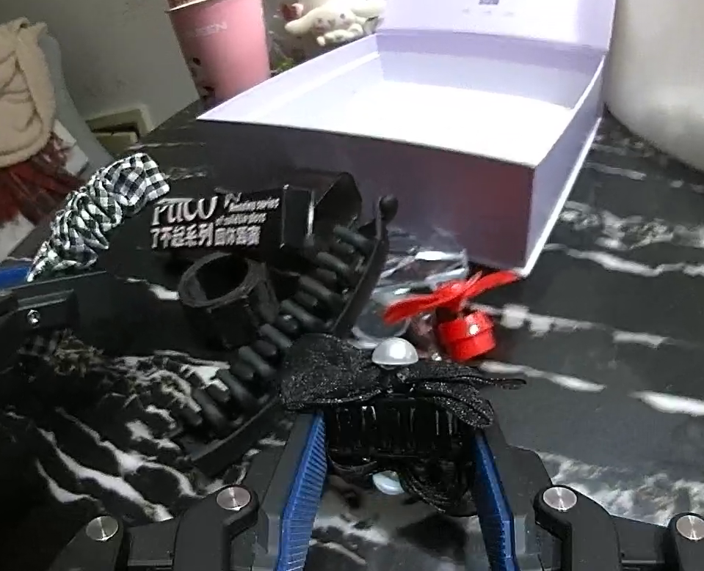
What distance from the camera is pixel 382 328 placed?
0.590 ft

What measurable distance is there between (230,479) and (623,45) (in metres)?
0.389

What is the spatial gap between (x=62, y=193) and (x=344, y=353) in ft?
3.194

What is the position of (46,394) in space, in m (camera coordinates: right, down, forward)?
(-0.164, 0.056, 0.196)

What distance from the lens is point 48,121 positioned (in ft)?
2.544

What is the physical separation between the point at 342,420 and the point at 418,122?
290 mm

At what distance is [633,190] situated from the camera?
0.792 ft

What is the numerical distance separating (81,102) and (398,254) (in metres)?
1.226

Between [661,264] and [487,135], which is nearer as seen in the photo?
[661,264]

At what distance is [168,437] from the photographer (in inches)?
6.65

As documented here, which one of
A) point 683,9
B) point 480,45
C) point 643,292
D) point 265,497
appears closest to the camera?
point 265,497

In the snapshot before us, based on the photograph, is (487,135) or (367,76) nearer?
(487,135)

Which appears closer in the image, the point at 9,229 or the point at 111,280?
the point at 111,280

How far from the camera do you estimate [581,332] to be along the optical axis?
6.79 inches

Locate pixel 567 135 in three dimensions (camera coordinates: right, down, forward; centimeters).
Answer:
(10.6, -7.6, 20.0)

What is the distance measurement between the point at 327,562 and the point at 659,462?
11.9 cm

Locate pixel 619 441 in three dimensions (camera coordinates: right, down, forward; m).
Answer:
(0.094, 0.056, 0.134)

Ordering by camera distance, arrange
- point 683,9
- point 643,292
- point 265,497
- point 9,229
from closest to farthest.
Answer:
point 265,497, point 643,292, point 683,9, point 9,229

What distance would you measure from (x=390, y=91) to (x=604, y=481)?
379 mm

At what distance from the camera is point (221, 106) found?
11.39 inches

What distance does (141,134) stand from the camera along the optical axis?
98.1 centimetres

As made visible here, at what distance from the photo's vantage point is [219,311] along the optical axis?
186 mm

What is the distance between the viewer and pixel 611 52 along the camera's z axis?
0.953 ft
